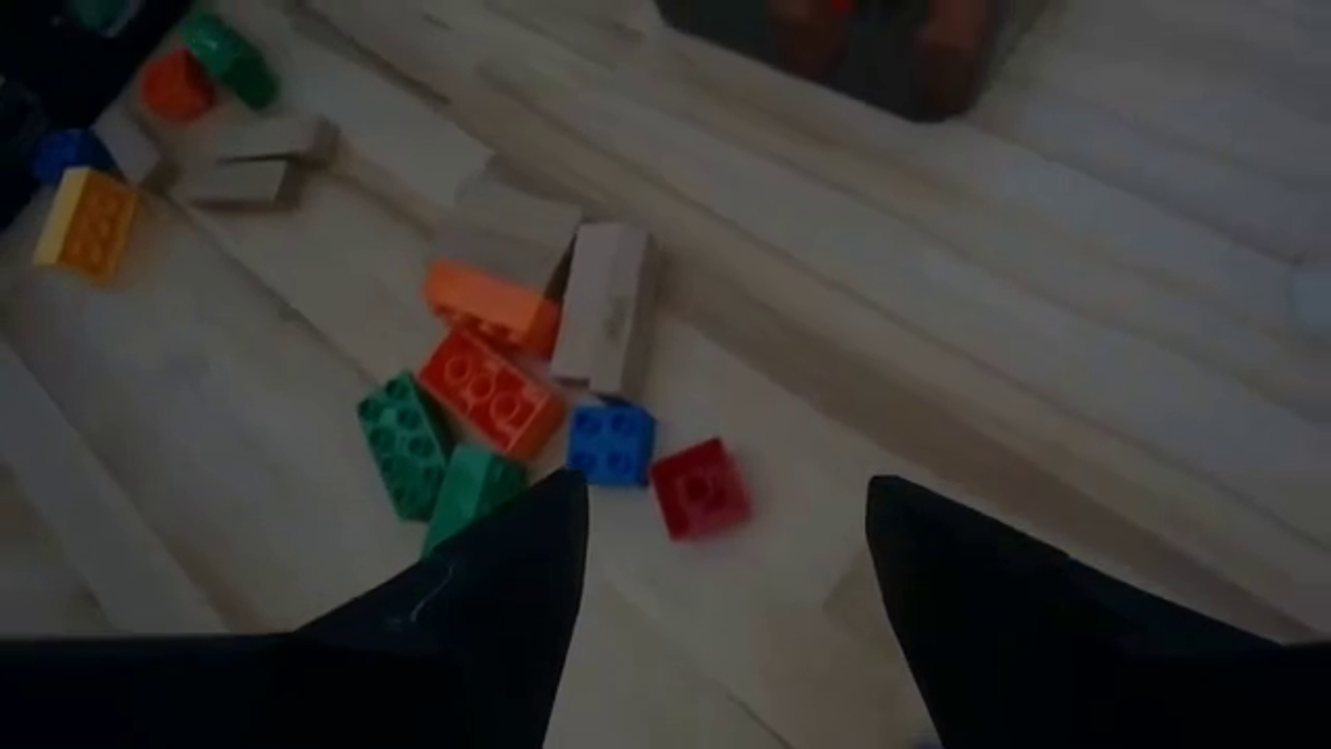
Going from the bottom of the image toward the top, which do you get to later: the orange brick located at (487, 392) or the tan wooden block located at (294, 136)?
The tan wooden block.

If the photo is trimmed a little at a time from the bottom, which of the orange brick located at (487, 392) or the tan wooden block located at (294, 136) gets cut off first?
The orange brick.

